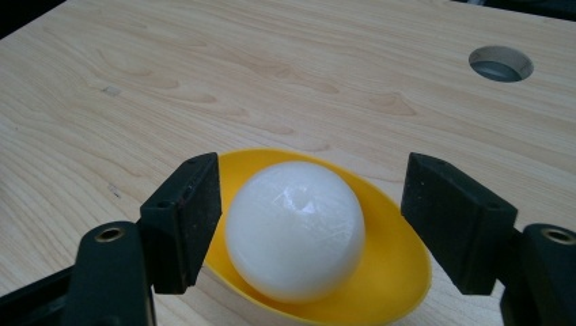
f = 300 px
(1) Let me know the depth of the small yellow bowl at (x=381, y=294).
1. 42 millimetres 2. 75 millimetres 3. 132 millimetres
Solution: 3.
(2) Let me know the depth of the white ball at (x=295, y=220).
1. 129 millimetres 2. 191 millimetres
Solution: 1.
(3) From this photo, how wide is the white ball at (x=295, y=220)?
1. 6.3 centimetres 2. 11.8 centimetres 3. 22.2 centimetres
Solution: 1.
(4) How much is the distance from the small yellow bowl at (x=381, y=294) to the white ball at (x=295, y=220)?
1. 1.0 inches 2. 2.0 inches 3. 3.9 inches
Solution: 2.
